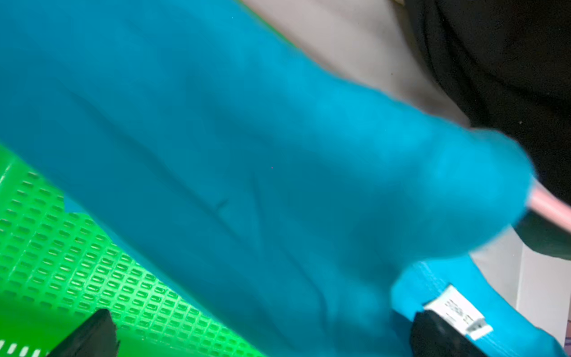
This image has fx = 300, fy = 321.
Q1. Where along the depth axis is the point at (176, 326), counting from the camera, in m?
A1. I'd say 0.26 m.

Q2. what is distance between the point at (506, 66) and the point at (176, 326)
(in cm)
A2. Somewhere around 36 cm.

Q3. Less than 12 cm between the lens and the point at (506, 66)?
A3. no

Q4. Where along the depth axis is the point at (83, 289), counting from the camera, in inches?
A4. The camera is 9 in from the point at (83, 289).

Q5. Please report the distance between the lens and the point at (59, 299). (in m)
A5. It's 0.21 m away.

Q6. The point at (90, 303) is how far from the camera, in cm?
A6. 22 cm, roughly.

